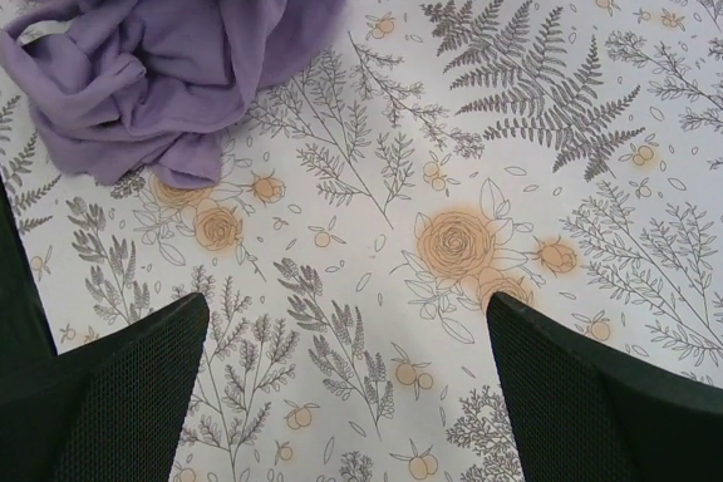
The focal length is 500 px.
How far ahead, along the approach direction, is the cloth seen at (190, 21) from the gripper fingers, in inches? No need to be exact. 6 in
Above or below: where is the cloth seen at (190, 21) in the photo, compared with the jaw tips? above
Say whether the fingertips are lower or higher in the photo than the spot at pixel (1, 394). higher
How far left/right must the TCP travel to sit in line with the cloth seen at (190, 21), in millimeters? left: 79 mm
